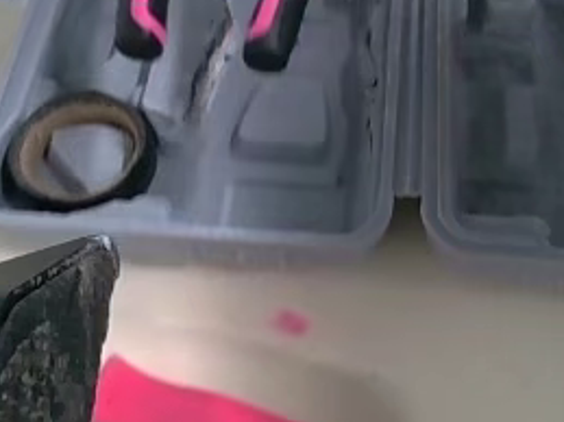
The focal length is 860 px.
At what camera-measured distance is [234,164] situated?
24.9 cm

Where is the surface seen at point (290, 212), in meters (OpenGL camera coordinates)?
(0.003, 0.000, -0.239)

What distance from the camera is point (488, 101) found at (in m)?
0.256

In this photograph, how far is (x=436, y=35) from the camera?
26.4 centimetres

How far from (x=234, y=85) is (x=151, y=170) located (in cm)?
4.1

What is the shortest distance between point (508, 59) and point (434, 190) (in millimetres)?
62

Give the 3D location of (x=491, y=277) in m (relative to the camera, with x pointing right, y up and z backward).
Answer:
(0.054, -0.017, -0.219)

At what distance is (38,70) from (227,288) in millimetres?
91

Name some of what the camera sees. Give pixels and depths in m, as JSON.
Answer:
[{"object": "dark tape roll", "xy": [79, 146], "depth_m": 0.250}]

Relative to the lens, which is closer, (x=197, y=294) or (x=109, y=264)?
(x=109, y=264)

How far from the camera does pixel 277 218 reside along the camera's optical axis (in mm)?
238

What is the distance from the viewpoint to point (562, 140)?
24.6 cm

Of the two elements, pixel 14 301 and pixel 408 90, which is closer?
pixel 14 301

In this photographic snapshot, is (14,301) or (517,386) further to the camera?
(517,386)

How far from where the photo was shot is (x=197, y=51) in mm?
273

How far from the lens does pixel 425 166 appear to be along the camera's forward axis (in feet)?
0.773

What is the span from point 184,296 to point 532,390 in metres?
0.095

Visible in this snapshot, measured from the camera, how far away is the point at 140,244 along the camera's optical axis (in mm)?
237
